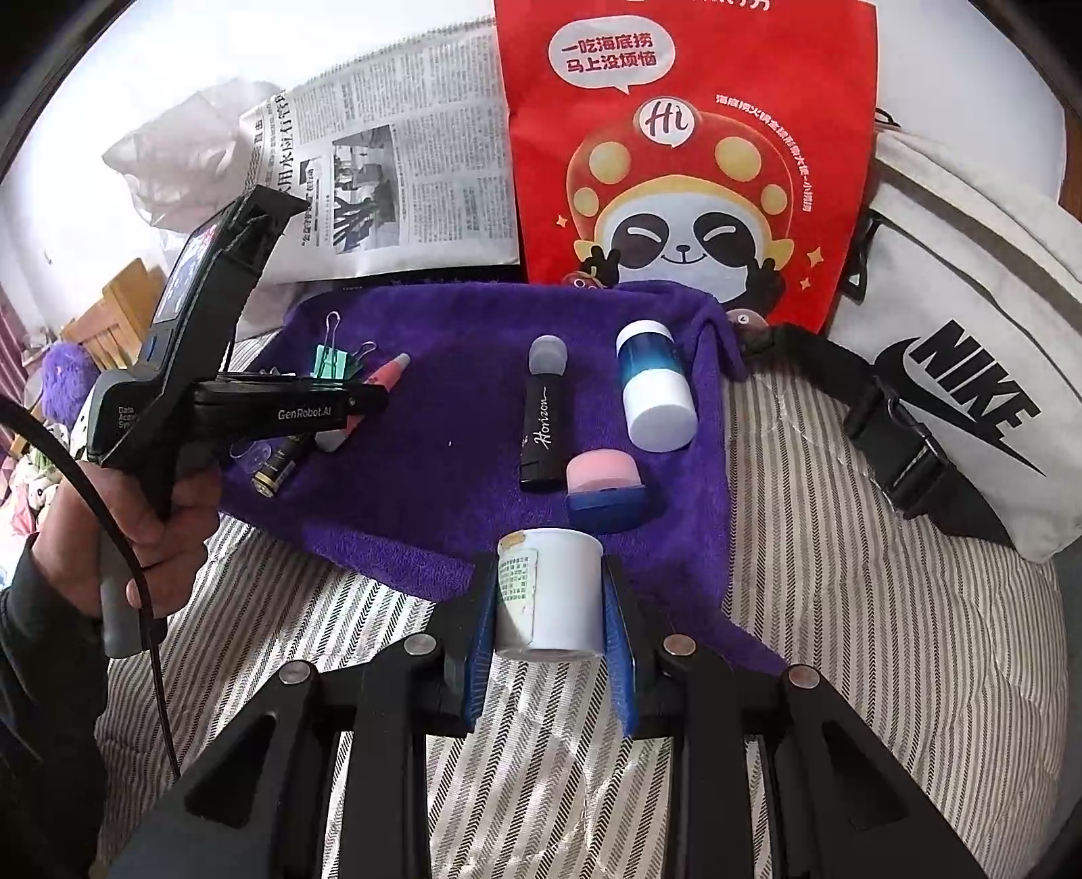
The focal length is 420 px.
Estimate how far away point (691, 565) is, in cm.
14.4
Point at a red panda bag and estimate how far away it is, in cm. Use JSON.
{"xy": [689, 141], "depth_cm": 18.1}
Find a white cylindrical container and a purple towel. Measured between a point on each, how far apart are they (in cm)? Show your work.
White cylindrical container: at (550, 608), depth: about 9.5 cm
Purple towel: at (418, 492), depth: about 21.1 cm
Offset across the image: about 7.1 cm
Depth offset = 21.1 - 9.5 = 11.6 cm
Straight-line distance = sqrt(offset across the image^2 + depth offset^2) = sqrt(7.1^2 + 11.6^2) = 13.6 cm
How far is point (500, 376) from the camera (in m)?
0.262
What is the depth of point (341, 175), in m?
0.246
